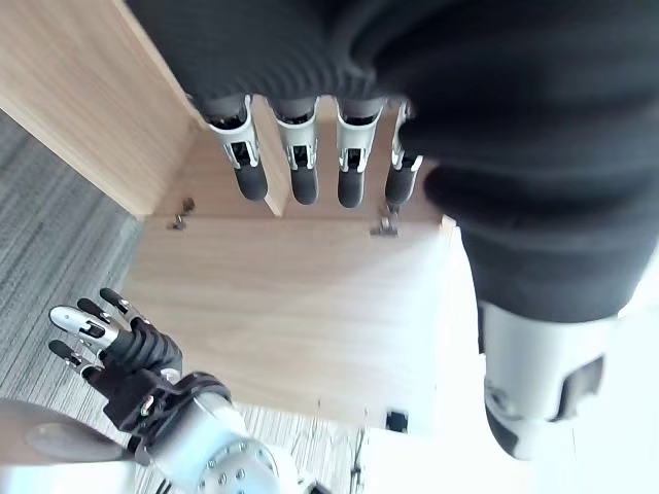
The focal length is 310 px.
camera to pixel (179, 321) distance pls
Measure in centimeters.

76.8 centimeters

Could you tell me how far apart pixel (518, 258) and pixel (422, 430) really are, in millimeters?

595 millimeters

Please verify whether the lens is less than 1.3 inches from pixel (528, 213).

no

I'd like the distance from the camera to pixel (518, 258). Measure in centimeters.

7.6 centimeters

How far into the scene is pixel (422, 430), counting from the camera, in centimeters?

56.9 centimeters

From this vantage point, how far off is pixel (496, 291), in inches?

3.4 inches

